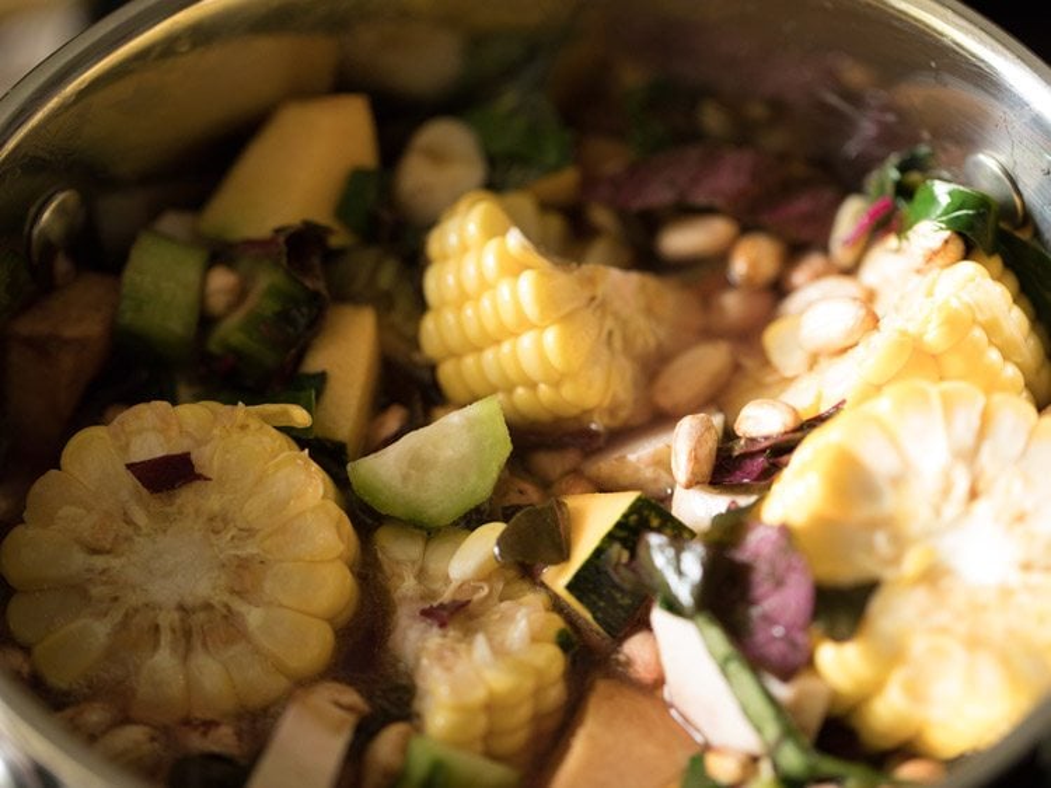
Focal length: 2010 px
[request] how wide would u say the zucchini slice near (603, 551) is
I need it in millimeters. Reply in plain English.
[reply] The breadth of the zucchini slice near (603, 551) is about 22 millimeters.
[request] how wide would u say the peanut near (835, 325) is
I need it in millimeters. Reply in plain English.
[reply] The breadth of the peanut near (835, 325) is about 9 millimeters.
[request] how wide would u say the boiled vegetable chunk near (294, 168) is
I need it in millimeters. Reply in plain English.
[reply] The breadth of the boiled vegetable chunk near (294, 168) is about 26 millimeters.
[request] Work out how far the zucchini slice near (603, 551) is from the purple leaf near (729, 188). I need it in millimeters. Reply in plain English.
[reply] The distance from the zucchini slice near (603, 551) to the purple leaf near (729, 188) is 93 millimeters.
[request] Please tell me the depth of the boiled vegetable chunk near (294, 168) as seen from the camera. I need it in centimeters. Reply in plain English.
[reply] From where the picture was taken, the boiled vegetable chunk near (294, 168) is about 36.5 centimeters away.
